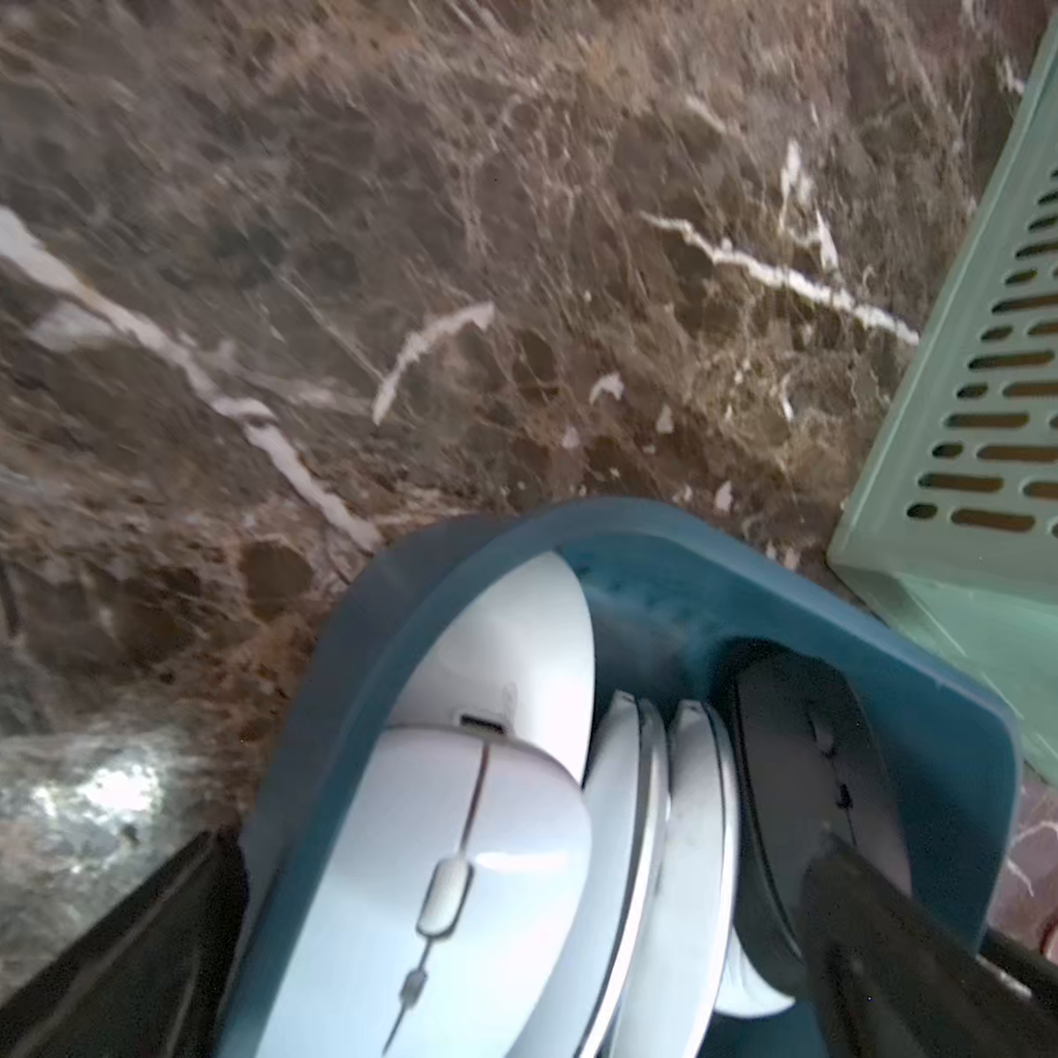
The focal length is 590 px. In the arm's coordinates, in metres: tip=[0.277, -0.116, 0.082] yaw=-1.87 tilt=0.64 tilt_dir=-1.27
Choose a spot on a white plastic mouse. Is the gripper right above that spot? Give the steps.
White plastic mouse: pixel (663, 1019)
Going straight down, the gripper lands at: (465, 801)
Offset right in the image ≈ 0.044 m
Offset up in the image ≈ -0.059 m
Image right, in the arm's axes = (cos(yaw), sin(yaw)) = (cos(-1.87), sin(-1.87)) = (-0.295, -0.956)
Image up, in the arm's axes = (-sin(yaw), cos(yaw)) = (0.956, -0.295)
Move = offset right × image right + offset up × image up = 0.044 × (-0.295, -0.956) + (-0.059) × (0.956, -0.295) = (-0.069, -0.025) m
New position = tip + move = (0.277, -0.116) + (-0.069, -0.025) = (0.208, -0.141) m
Distance to move = √((-0.069)² + (-0.025)²) = 0.073 m
Lined up (within 0.02 m)? 0.073 ≥ 0.02, so no
